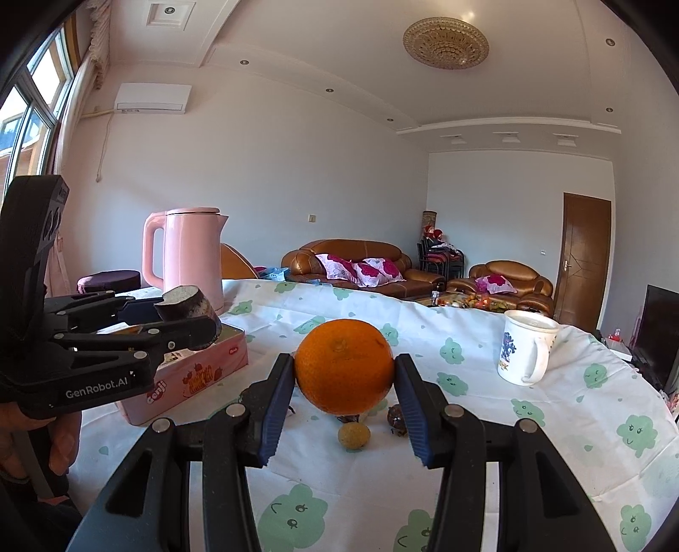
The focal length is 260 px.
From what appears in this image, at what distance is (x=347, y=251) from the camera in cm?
318.4

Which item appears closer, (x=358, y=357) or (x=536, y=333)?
(x=358, y=357)

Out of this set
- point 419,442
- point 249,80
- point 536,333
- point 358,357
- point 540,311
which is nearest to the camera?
point 419,442

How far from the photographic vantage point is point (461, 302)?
204.9 centimetres

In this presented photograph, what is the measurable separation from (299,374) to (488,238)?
4513 mm

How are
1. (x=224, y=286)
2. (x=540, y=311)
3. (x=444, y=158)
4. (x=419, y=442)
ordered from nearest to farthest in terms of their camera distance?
(x=419, y=442) < (x=224, y=286) < (x=540, y=311) < (x=444, y=158)

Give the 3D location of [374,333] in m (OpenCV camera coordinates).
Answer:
(0.014, 0.018, 0.116)

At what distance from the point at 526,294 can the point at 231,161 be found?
12.873 feet

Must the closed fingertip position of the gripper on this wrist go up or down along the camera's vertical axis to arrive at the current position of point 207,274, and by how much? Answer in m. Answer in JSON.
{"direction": "up", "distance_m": 0.073}

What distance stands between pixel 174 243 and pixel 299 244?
2664 millimetres

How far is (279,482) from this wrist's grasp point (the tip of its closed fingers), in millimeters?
125

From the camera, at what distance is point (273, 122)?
8.116 ft

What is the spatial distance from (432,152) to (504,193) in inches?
65.80

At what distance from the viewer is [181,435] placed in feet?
0.206

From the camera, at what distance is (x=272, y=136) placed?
98.81 inches

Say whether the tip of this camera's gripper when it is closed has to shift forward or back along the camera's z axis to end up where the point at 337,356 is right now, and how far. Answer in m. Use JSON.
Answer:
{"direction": "back", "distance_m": 0.025}

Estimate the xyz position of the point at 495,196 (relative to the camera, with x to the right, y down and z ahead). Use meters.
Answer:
(2.547, -1.596, 3.598)

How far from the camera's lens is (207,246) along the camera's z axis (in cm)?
47.2

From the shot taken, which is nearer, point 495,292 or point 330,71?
point 330,71

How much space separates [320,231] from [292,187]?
67.2cm

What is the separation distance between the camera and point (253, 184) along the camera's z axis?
252.8 centimetres

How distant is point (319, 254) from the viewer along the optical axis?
2864 millimetres

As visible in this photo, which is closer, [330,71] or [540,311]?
[330,71]

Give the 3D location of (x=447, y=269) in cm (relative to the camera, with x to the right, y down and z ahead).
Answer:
(164.3, -36.3, 385.3)

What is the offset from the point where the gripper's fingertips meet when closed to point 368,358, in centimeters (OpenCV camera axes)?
(0.9, -0.9, -2.4)

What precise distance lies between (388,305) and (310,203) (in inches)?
110.68

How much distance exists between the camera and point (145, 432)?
5.5 centimetres
